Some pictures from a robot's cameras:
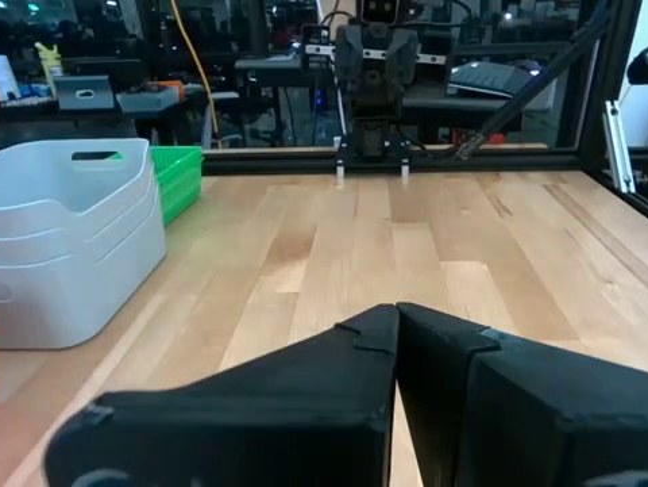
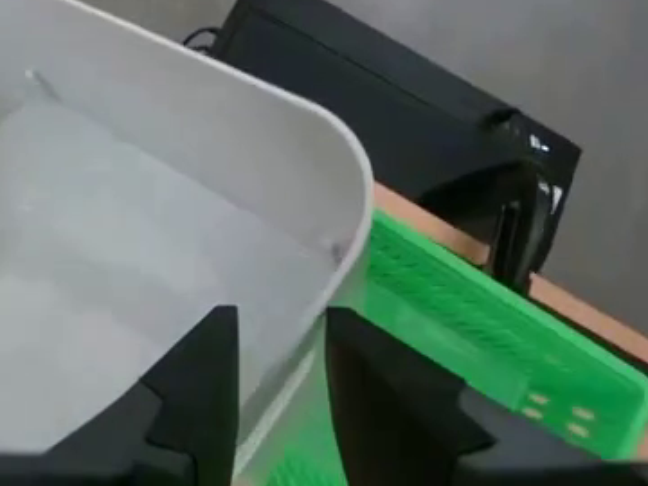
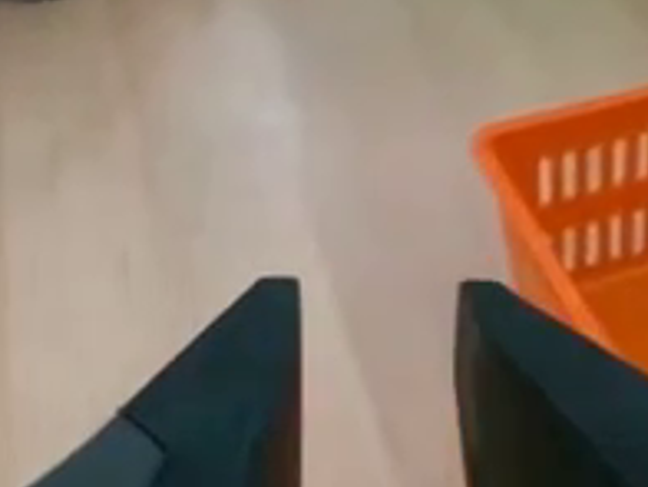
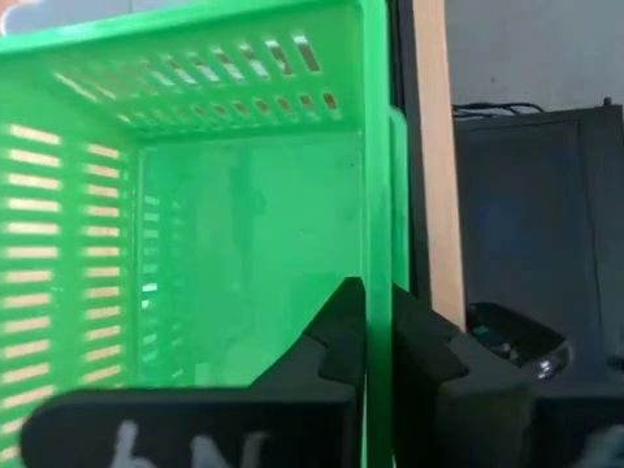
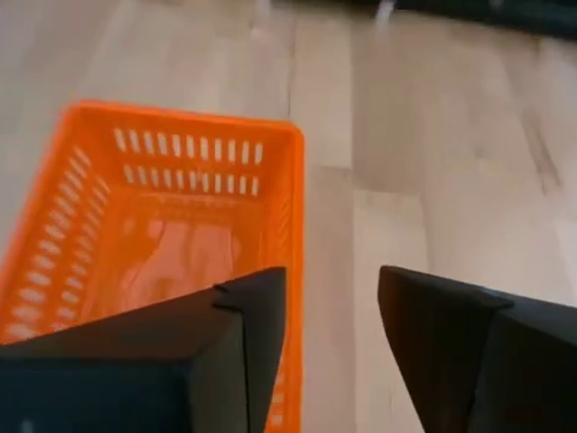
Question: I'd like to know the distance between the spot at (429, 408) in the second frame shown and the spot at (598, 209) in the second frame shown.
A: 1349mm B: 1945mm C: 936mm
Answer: A

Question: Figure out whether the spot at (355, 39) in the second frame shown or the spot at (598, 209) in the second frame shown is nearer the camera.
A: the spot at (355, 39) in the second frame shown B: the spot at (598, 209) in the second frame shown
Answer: A

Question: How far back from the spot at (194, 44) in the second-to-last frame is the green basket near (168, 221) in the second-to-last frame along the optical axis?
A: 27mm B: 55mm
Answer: B

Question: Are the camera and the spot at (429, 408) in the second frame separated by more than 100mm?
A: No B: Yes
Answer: A

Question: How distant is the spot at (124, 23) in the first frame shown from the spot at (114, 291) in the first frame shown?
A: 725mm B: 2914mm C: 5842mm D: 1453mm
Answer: B

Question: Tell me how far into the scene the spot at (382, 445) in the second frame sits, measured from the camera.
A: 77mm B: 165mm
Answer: A

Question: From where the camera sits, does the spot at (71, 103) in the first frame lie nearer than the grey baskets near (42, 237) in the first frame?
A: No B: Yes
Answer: A

